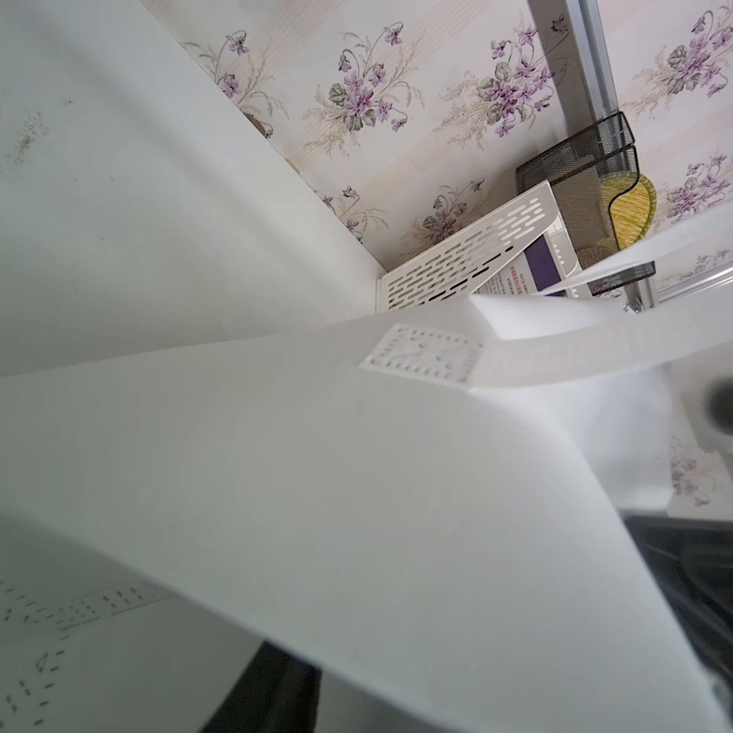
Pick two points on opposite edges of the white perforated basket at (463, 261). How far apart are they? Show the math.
Physical size ≈ 28.5 cm
Edges: (376, 293), (564, 226)
Apparent size = √((564 - 376)² + (293 - 226)²) = 200 px
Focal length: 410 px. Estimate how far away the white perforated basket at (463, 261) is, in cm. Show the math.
Distance from the camera = focal length · physical size / apparent size = 410 · 28.5 / 200 = 58.4 cm
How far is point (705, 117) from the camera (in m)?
0.614
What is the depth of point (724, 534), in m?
0.101
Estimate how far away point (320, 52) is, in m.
0.491
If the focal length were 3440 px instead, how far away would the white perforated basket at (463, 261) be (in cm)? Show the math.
Distance from the camera = focal length · physical size / apparent size = 3440 · 28.5 / 200 = 490.2 cm
